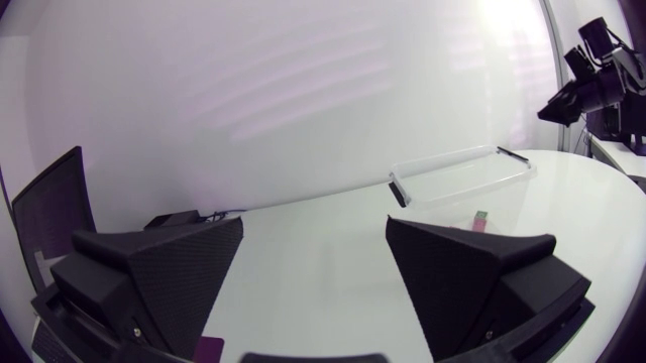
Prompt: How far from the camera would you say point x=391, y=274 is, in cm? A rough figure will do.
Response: Around 39 centimetres.

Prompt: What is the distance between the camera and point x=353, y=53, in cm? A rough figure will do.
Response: About 71 centimetres.

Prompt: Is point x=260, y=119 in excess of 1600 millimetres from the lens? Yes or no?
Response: no

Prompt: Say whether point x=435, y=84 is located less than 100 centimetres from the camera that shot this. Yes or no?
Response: yes

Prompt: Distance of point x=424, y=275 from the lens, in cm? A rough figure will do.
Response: Approximately 7 centimetres.

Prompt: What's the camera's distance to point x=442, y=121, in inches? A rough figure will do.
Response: Maybe 30 inches.

